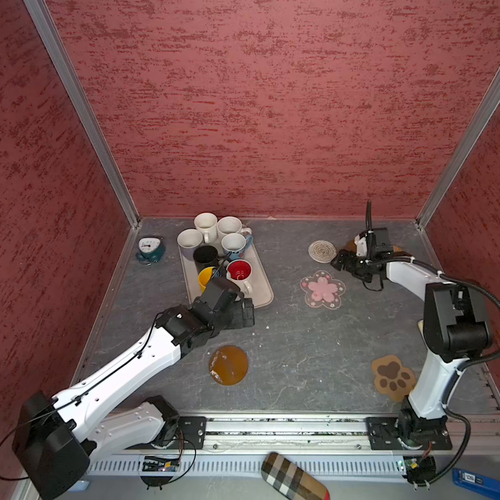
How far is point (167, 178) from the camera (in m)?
1.124
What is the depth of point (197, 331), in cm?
54.5
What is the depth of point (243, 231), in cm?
108.8
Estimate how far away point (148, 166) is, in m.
1.083
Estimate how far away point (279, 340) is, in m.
0.921
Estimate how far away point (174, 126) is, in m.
0.954
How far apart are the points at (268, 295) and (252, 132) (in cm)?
53.2
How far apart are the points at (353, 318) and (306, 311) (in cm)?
15.4
